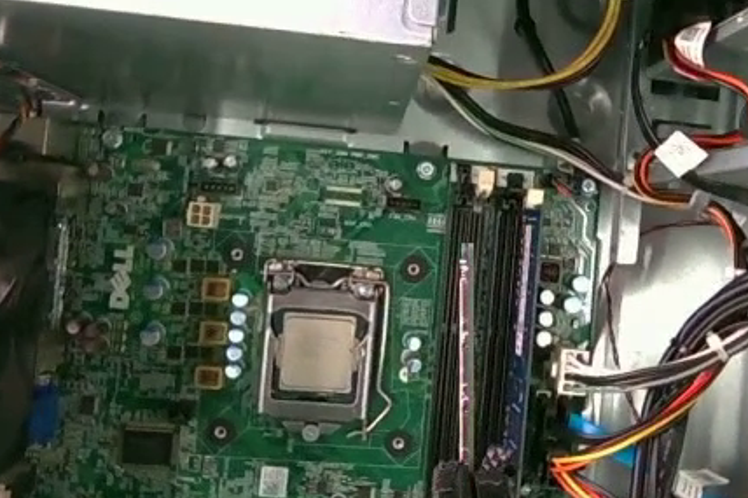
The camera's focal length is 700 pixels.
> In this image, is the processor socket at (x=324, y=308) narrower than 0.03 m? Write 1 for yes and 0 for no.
0
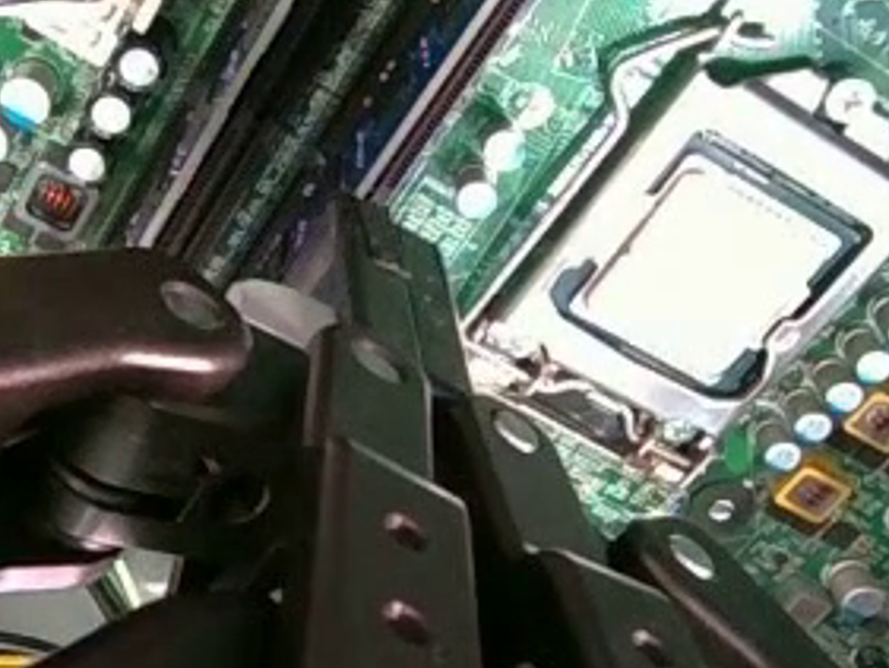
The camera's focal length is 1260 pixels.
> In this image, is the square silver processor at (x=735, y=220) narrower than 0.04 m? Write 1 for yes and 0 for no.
0
